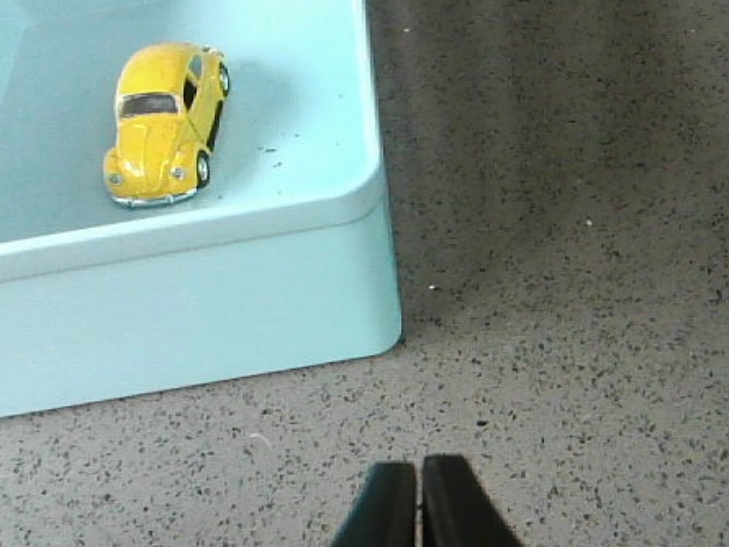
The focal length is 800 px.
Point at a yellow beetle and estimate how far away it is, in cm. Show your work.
Position in the image: (172, 87)
Edges: (152, 203), (180, 43)
Size in the image = sqrt((180 - 152)^2 + (203 - 43)^2) = 162 px
True size: about 8.5 cm
Depth = focal length * true size / size in the image = 800 * 8.5 / 162 = 42.0 cm
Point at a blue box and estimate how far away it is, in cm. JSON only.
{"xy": [61, 297], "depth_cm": 26.8}
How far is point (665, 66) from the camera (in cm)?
41.3
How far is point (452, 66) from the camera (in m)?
0.44
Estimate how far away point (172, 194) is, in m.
0.39
